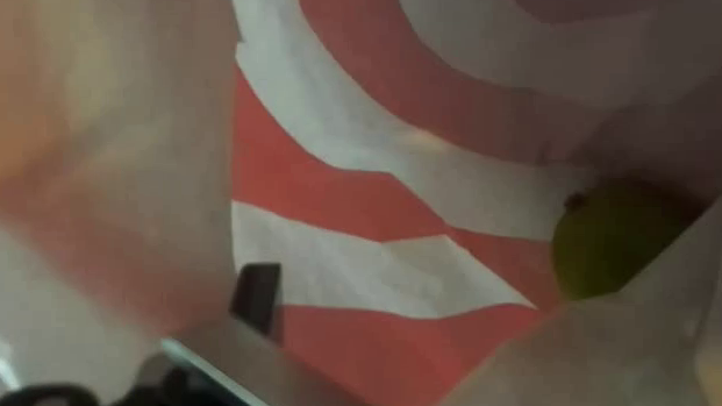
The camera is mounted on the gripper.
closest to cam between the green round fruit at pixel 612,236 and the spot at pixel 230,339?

the spot at pixel 230,339

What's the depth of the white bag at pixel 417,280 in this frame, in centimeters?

about 25.8 centimeters

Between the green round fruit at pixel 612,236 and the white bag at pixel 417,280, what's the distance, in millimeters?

about 64 millimeters

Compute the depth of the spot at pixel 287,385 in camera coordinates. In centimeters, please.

about 10.5 centimeters

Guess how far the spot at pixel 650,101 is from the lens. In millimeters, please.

about 204 millimeters

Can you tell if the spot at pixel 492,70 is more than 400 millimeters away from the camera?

no

